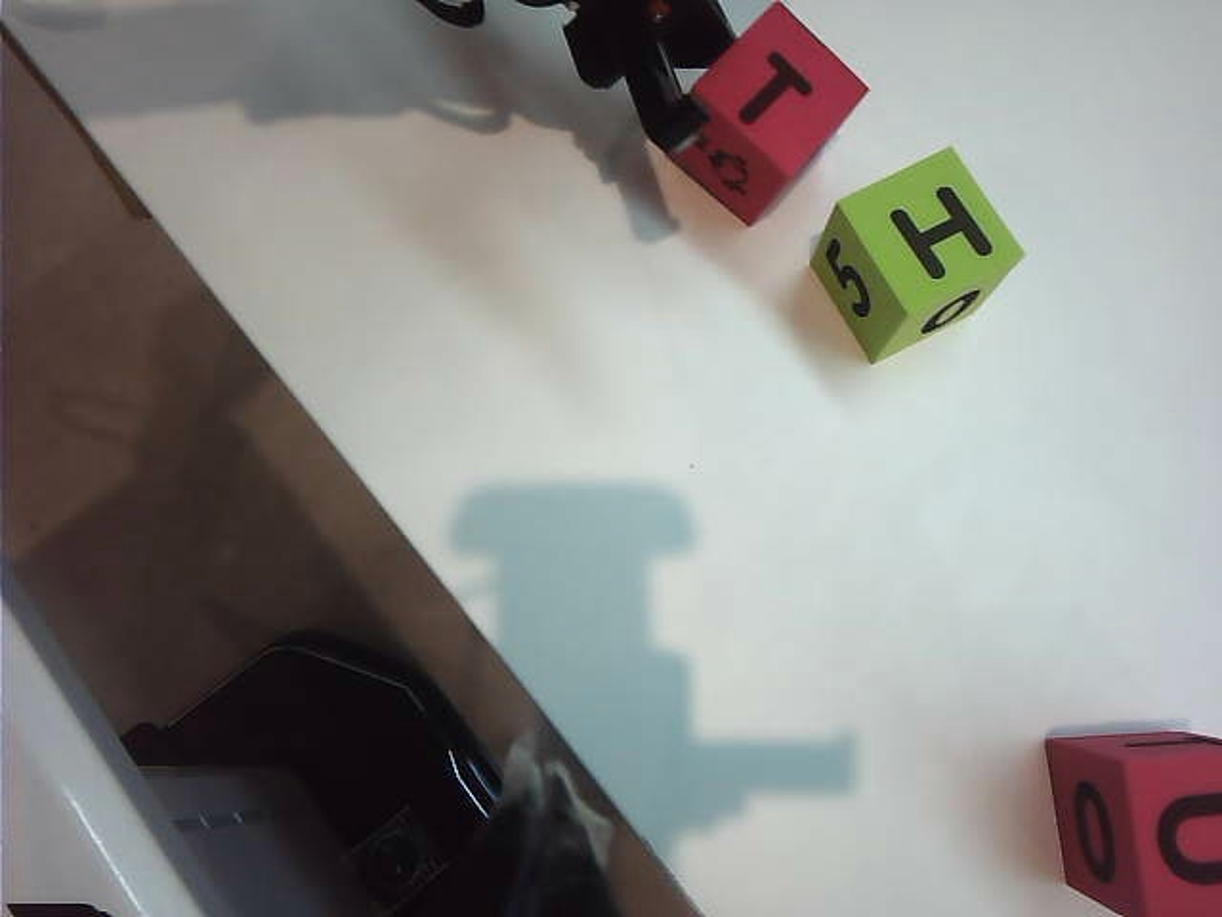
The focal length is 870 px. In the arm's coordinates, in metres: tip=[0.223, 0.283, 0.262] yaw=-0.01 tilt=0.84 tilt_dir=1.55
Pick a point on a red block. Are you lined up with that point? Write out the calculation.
Red block: at (778, 94)
Where the gripper would land if it went straight down: (596, 739)
Offset right in the image ≈ 0.064 m
Offset up in the image ≈ 0.237 m
Image right, in the arm's axes = (cos(yaw), sin(yaw)) = (cos(-0.01), sin(-0.01)) = (1.000, -0.010)
Image up, in the arm's axes = (-sin(yaw), cos(yaw)) = (0.010, 1.000)
Move = offset right · image right + offset up · image up = 0.064 · (1.000, -0.010) + 0.237 · (0.010, 1.000) = (0.066, 0.236) m
Goal = tip + move = (0.223, 0.283) + (0.066, 0.236) = (0.289, 0.519) m
Length of the move = √(0.066² + 0.236²) = 0.245 m
Lined up (within 0.02 m)? 0.245 ≥ 0.02, so no
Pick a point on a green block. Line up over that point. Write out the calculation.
Green block: at (913, 249)
Where the gripper would land if it went straight down: (596, 739)
Offset right in the image ≈ 0.111 m
Offset up in the image ≈ 0.172 m
Image right, in the arm's axes = (cos(yaw), sin(yaw)) = (cos(-0.01), sin(-0.01)) = (1.000, -0.010)
Image up, in the arm's axes = (-sin(yaw), cos(yaw)) = (0.010, 1.000)
Move = offset right · image right + offset up · image up = 0.111 · (1.000, -0.010) + 0.172 · (0.010, 1.000) = (0.113, 0.171) m
Goal = tip + move = (0.223, 0.283) + (0.113, 0.171) = (0.336, 0.454) m
Length of the move = √(0.113² + 0.171²) = 0.205 m
Lined up already (within 0.02 m)? 0.205 ≥ 0.02, so no
